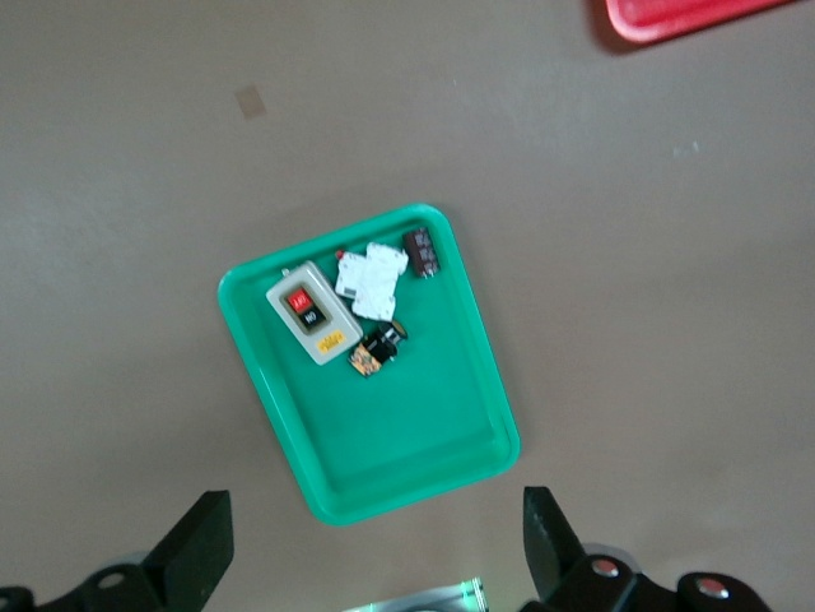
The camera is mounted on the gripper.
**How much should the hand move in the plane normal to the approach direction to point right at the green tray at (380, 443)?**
left by 2.9 centimeters, down by 13.6 centimeters

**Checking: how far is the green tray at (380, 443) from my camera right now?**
60.2 centimeters

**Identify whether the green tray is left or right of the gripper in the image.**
left

